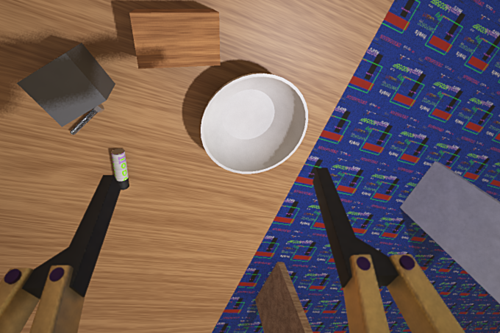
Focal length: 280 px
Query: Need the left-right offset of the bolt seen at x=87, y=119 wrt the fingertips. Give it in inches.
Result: It's 5.6 inches left.
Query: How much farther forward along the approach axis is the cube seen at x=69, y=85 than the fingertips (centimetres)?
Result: Estimated 11.9 centimetres.
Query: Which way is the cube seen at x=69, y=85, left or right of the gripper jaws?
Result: Going by the photo, left.
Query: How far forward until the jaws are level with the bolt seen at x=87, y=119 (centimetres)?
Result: Approximately 14.3 centimetres.
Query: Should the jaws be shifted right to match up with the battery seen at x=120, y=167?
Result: No
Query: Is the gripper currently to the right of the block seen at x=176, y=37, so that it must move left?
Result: Yes
